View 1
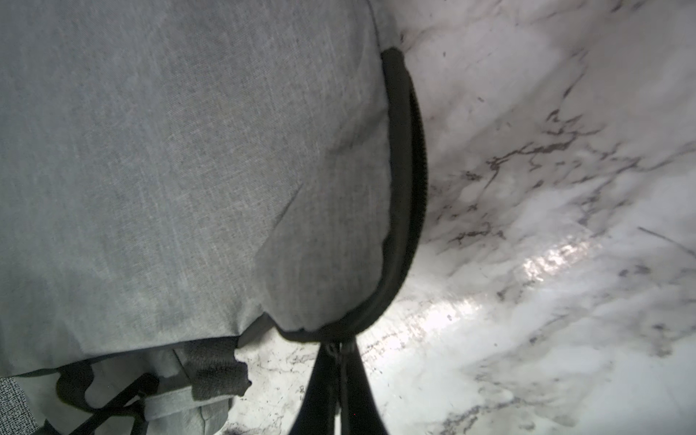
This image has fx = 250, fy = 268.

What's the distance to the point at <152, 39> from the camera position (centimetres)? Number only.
10.2
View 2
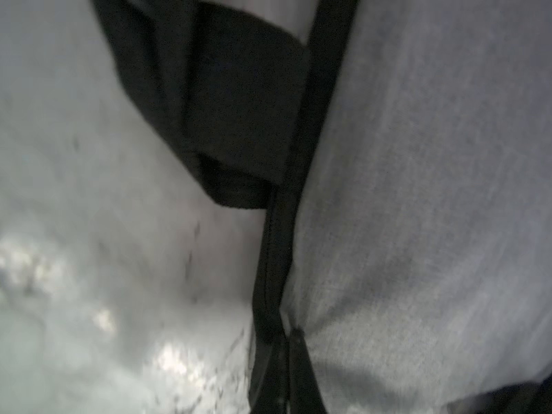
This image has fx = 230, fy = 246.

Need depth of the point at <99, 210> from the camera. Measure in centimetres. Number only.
7.2
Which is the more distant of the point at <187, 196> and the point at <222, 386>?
point at <222, 386>
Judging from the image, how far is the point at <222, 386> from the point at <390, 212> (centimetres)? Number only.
10.0
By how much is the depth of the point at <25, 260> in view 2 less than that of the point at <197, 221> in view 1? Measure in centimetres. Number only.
3.9
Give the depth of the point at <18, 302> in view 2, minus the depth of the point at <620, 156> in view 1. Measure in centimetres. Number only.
-2.3
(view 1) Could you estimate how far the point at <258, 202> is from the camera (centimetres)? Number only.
10.1
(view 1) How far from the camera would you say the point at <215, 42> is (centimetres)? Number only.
9.6
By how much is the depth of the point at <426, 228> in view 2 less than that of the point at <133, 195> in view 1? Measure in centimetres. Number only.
2.6
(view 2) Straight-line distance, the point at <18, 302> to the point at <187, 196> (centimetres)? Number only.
5.5
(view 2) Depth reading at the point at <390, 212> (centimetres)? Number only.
8.3
